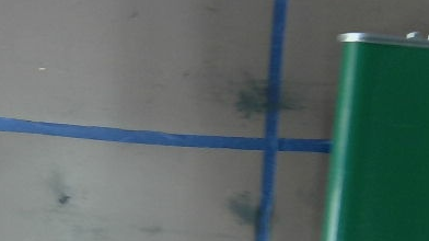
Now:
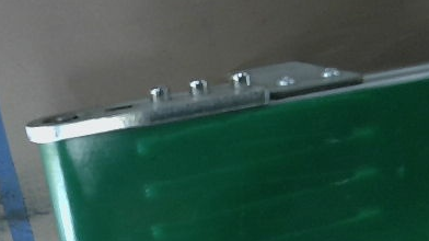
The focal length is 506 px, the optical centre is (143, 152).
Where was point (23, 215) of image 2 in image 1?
[276, 106]
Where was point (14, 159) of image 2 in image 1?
[283, 70]
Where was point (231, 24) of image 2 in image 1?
out of view
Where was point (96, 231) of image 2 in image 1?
[367, 94]
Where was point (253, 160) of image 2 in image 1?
out of view
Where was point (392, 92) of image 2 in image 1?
out of view
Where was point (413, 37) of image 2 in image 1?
out of view
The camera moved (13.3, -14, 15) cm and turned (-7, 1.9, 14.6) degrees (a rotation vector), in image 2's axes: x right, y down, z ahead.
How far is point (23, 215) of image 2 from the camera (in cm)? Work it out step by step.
Same point in image 1: (276, 106)
Lens distortion: small
Without the rotation = (276, 106) rotated by (7, -1.9, -14.6) degrees = (237, 13)
Shift in x = 237 − 23 = 214 px
Pixels from centre = 237 − 143 = 94 px
Depth = (focal length × move right − pixels from centre × move ahead) / shift = (506 × 13.3 − 94 × 15) / 214 = (6729.8 − 1410) / 214 = 5319.8 / 214 = 24.9 cm
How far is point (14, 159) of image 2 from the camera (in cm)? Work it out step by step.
Same point in image 1: (283, 70)
Lens distortion: small
Without the rotation = (283, 70) rotated by (7, -1.9, -14.6) degrees = (236, -25)
Shift in x = 236 − 14 = 222 px
Pixels from centre = 236 − 143 = 93 px
Depth = (focal length × move right − pixels from centre × move ahead) / shift = (506 × 13.3 − 93 × 15) / 222 = (6729.8 − 1395) / 222 = 5334.8 / 222 = 24.0 cm
